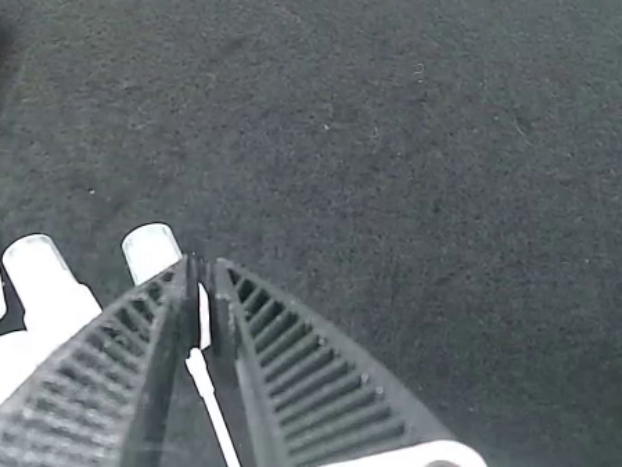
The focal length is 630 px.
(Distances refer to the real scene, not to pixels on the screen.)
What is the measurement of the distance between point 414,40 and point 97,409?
0.22 metres

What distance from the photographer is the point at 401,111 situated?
9.79 inches

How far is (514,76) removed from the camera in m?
0.26

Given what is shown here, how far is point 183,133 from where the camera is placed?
24.2 centimetres

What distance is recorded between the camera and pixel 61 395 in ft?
0.30

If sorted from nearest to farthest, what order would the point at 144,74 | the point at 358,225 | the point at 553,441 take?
the point at 553,441
the point at 358,225
the point at 144,74

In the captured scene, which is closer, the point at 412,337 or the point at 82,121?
the point at 412,337

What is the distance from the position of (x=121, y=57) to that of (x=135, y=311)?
0.18 meters

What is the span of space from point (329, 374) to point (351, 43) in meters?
0.19

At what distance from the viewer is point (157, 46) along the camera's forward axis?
0.26 metres

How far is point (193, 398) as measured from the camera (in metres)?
0.20

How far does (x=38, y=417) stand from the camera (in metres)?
0.09

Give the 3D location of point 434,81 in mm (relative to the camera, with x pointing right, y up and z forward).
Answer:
(50, 62, 256)

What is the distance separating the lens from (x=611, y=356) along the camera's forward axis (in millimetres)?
207

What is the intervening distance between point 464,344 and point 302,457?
13.0 cm

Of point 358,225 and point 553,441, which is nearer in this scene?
point 553,441

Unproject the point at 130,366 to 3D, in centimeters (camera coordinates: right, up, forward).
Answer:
(-2.9, -2.1, 9.9)

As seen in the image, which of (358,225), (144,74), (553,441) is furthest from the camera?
(144,74)

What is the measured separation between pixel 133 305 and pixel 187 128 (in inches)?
5.57

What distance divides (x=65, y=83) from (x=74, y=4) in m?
0.05

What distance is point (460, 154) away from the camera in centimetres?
24.0

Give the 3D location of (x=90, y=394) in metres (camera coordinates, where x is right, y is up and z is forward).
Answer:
(-0.033, -0.024, 0.093)
